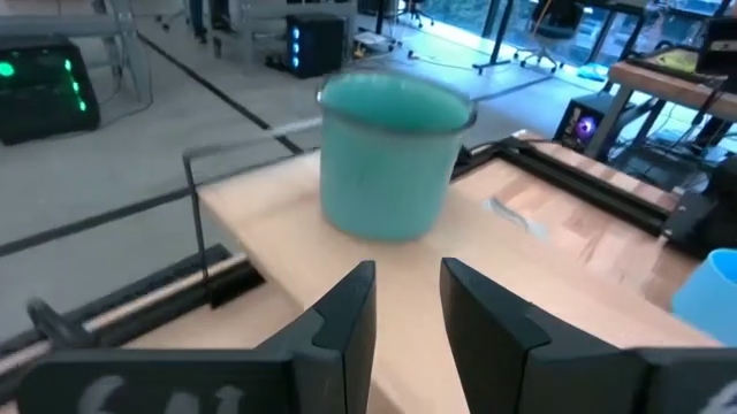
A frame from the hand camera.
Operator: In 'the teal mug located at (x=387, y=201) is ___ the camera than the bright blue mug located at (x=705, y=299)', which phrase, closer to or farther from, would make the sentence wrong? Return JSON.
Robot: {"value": "farther from"}
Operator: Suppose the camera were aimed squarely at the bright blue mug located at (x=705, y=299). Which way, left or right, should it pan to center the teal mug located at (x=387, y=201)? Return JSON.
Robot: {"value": "left"}
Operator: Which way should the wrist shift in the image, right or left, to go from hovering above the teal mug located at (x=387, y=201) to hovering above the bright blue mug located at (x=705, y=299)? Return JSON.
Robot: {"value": "right"}
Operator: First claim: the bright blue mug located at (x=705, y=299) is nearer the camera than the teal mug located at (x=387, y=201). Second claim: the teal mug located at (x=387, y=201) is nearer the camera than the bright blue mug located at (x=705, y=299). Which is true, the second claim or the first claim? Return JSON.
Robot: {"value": "the second claim"}
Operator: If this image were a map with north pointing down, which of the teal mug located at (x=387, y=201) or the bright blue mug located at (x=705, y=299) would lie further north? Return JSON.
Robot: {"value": "the bright blue mug"}
